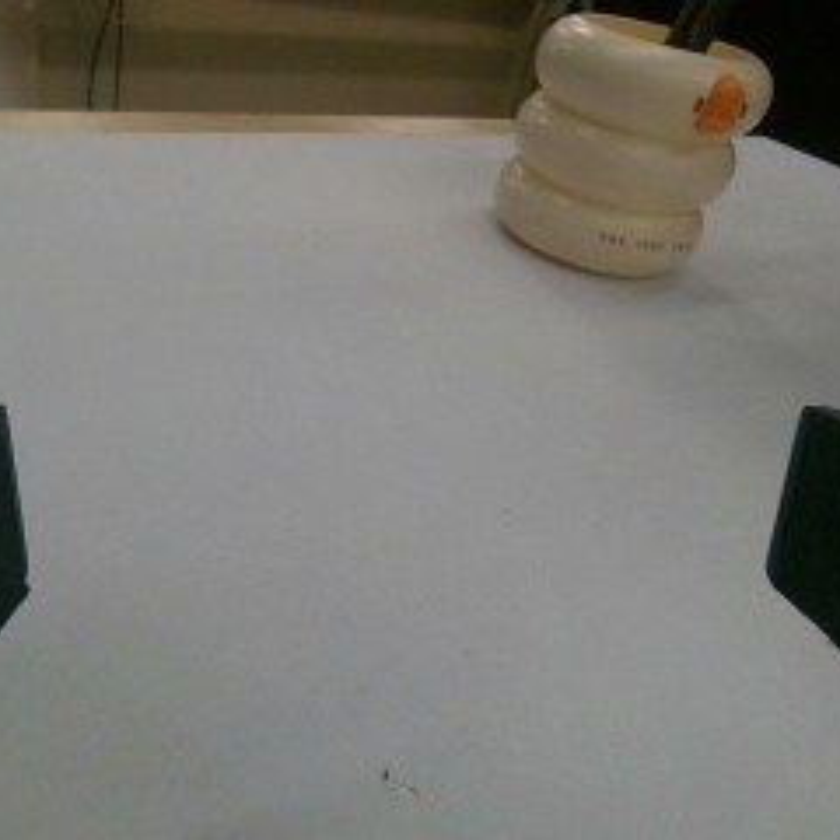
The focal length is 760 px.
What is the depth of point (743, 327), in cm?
34.6
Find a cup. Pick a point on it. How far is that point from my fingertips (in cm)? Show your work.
Where the fingertips would meet: at (383, 434), depth ≈ 11.2 cm
Cup: at (642, 106), depth ≈ 31.4 cm
Forward = object depth - fingertip depth = 31.4 - 11.2 = 20.2 cm
Right of the fingertips ≈ 12.6 cm
Down from the fingertips ≈ -13.2 cm
Distance = √(forward² + right² + down²) = √(20.2² + 12.6² + (-13.2)²) = 27.2 cm
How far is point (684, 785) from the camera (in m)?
0.16
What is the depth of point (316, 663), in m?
0.17
